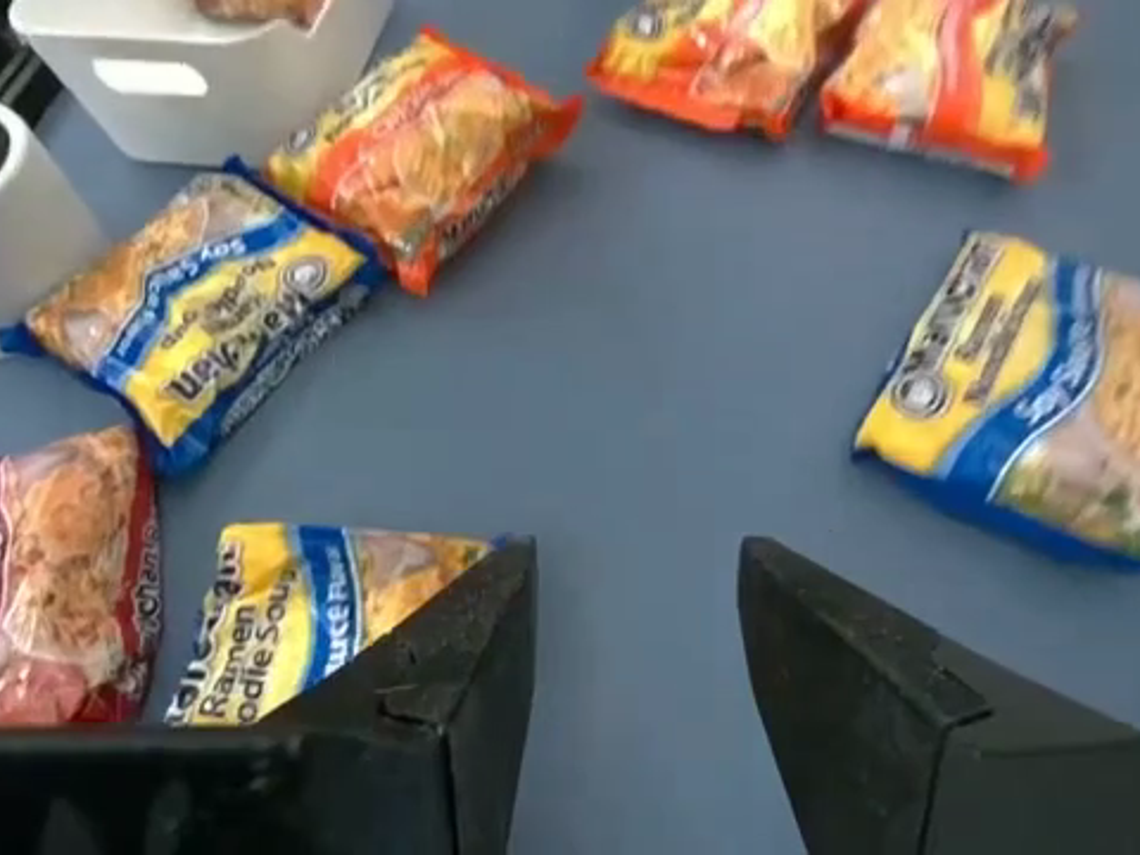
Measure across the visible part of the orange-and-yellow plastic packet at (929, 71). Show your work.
True size: about 9.9 cm
Endpoints: (848, 55), (1048, 95)
Size in pixels = sqrt((1048 - 848)^2 + (95 - 55)^2) = 204 px
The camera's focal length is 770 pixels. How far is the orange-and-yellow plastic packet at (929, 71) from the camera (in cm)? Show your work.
Distance = focal length * true size / size in pixels = 770 * 9.9 / 204 = 37.4 cm
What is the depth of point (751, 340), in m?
0.344
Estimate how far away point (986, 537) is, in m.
0.291
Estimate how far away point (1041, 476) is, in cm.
27.3
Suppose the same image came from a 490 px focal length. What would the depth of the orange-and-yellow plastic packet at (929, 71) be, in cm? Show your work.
Distance = focal length * true size / size in pixels = 490 * 9.9 / 204 = 23.8 cm
